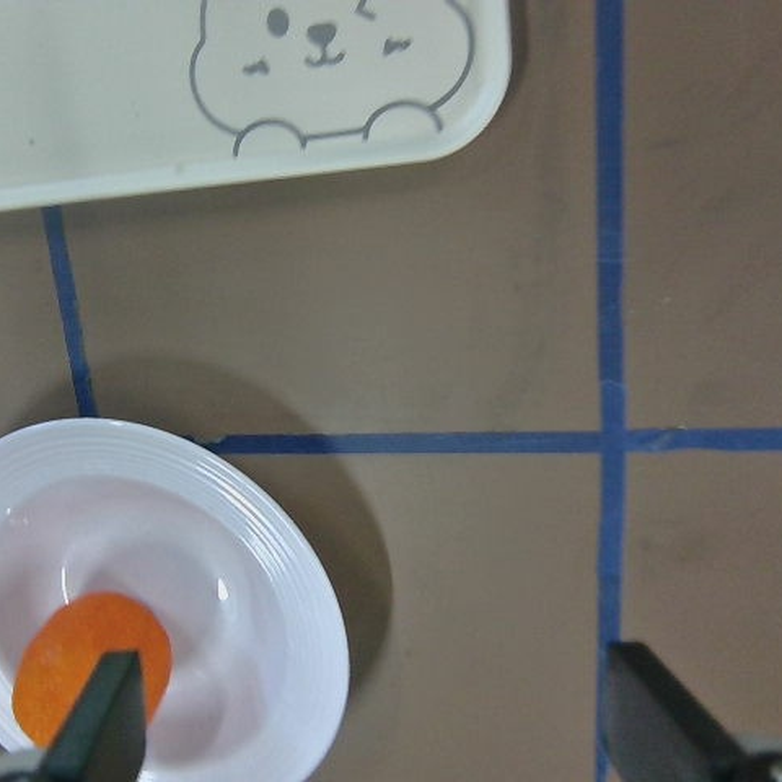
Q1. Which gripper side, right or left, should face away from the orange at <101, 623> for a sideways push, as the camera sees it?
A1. right

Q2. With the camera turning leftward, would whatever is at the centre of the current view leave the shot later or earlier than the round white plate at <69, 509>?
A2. earlier

